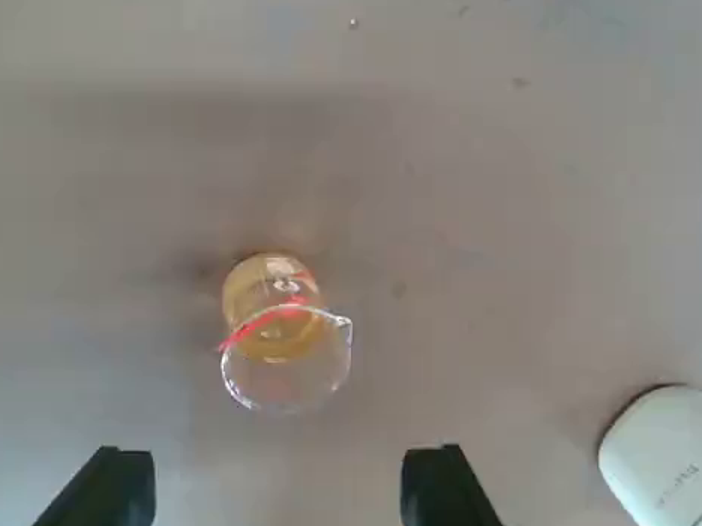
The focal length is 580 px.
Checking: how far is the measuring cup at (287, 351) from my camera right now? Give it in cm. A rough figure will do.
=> 40
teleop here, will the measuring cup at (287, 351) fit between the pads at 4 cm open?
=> No
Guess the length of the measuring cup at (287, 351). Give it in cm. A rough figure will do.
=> 11
